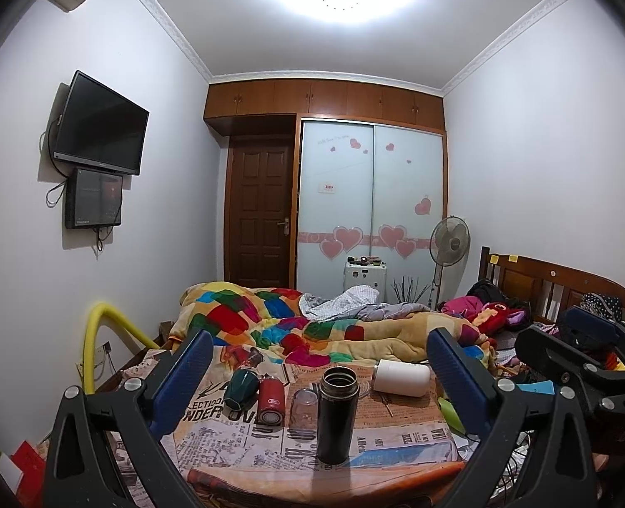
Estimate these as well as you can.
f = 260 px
1. Quick check: how far is the dark green cup located at (239, 387) from the red cup located at (271, 401)?
Options: 141 millimetres | 86 millimetres
86 millimetres
2. distance camera the small table located at (402, 443)
Options: 387 millimetres | 187 millimetres | 802 millimetres
387 millimetres
3. is the black flask located at (336, 414) closer than 200 millimetres to the camera
Options: No | Yes
No
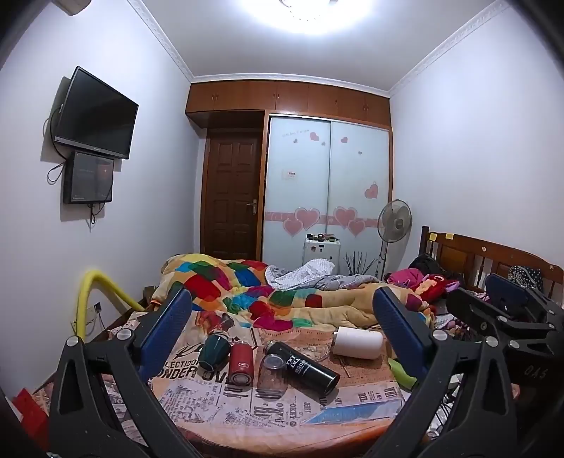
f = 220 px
4. Quick check: how far is the dark green cup located at (214, 350) from the red cup located at (240, 362)?
Options: 116 millimetres | 80 millimetres
80 millimetres
5. distance camera the black cup located at (304, 365)
Options: 420 millimetres | 595 millimetres | 297 millimetres
420 millimetres
6. is the fan located at (395, 221) closer than 1000 millimetres to the camera
Options: Yes | No
No
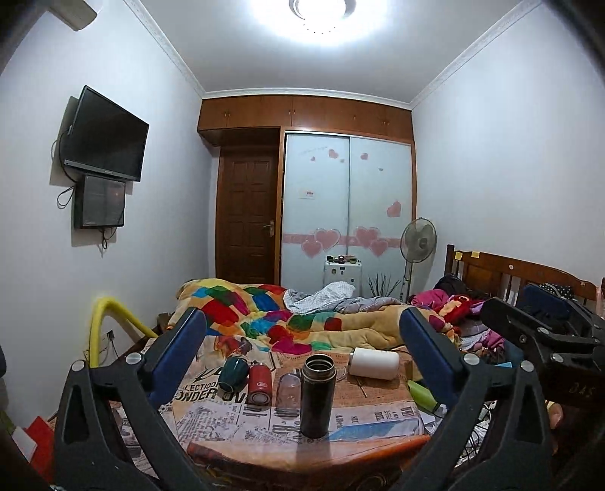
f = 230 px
7. Quick check: how far is the newspaper located at (242, 411) from the standing fan located at (417, 241)?
Options: 1036 millimetres | 1960 millimetres
1960 millimetres
8. distance camera the standing fan located at (417, 241)
Options: 8277 millimetres | 4004 millimetres | 1937 millimetres | 17109 millimetres
1937 millimetres
9. is the newspaper located at (242, 411) closer than 800 millimetres to the camera
Options: Yes | No
Yes
